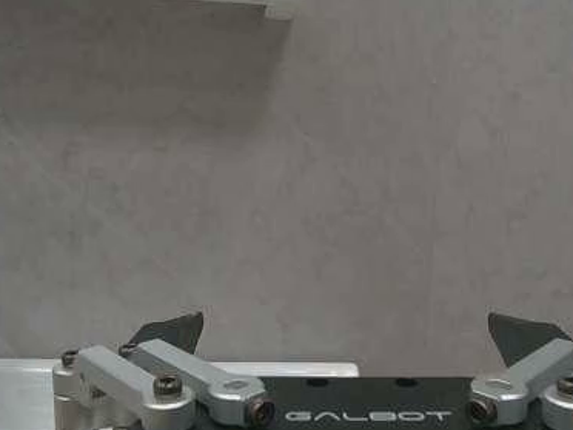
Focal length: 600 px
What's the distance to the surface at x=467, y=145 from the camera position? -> 25.1 inches
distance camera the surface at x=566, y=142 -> 25.3 inches
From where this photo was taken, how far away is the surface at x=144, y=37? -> 23.4 inches
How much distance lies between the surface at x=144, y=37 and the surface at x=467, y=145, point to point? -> 13.9 inches
